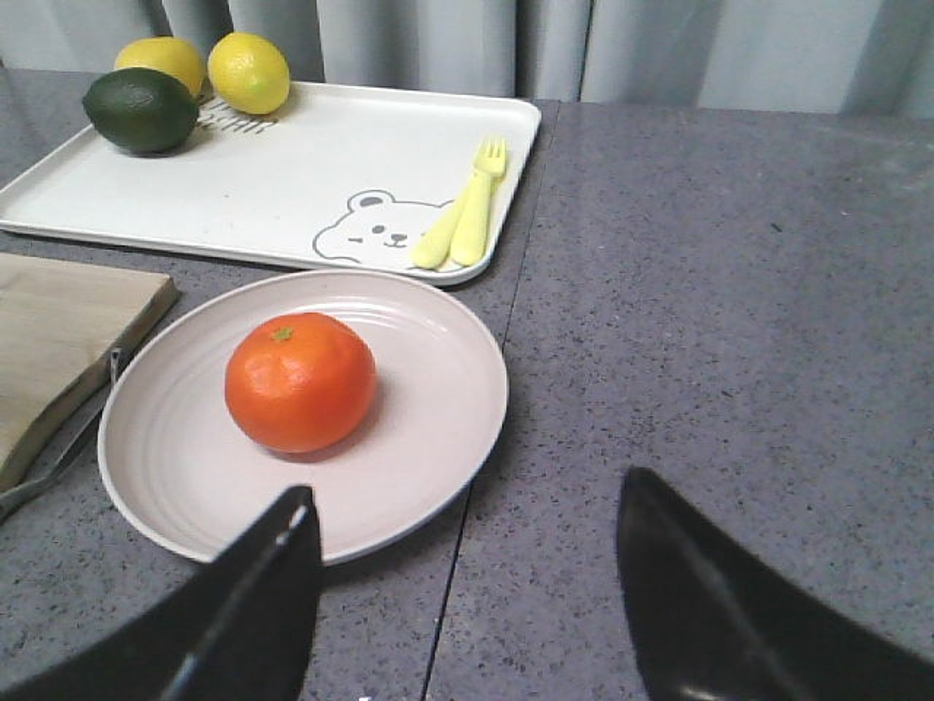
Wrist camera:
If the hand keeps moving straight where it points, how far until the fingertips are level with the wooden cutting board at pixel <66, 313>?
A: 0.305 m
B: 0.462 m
A: 0.305 m
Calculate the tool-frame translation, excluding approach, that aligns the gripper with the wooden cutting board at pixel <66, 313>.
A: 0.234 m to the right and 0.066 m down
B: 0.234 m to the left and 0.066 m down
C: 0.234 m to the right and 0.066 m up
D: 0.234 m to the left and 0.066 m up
B: 0.234 m to the left and 0.066 m down
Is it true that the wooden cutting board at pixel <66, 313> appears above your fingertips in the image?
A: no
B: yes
B: yes
